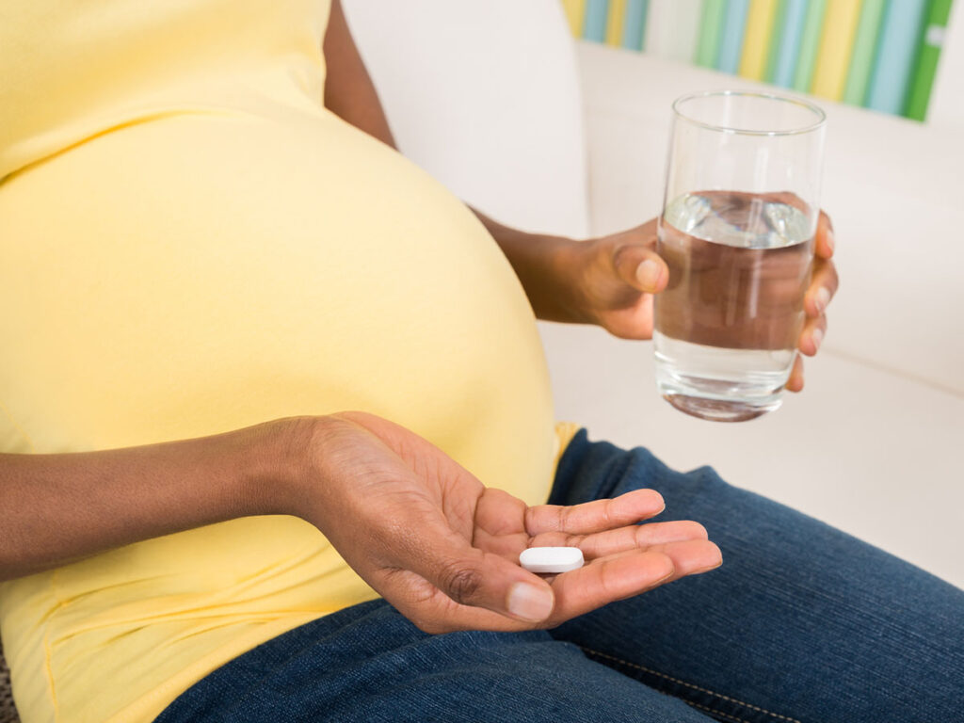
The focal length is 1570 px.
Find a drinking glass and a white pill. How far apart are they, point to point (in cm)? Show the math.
Drinking glass: pixel (736, 249), depth ≈ 62.0 cm
White pill: pixel (551, 559), depth ≈ 53.1 cm
Difference across the image ≈ 13.6 cm
Depth difference = 62.0 - 53.1 = 8.9 cm
Total distance = √(difference across the image² + depth difference²) = √(13.6² + 8.9²) = 16.3 cm
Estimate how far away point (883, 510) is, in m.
0.834
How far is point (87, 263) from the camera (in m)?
0.597
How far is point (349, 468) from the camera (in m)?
0.534
